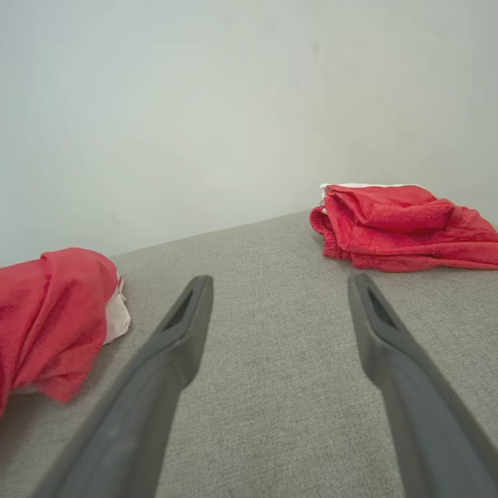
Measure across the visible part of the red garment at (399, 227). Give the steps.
Real size ≈ 17.3 cm
Endpoints: (313, 227), (494, 229)
Apparent size = √((494 - 313)² + (229 - 227)²) = 181 px
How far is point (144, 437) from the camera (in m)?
0.063
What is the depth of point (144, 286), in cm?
34.4
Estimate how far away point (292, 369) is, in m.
0.231
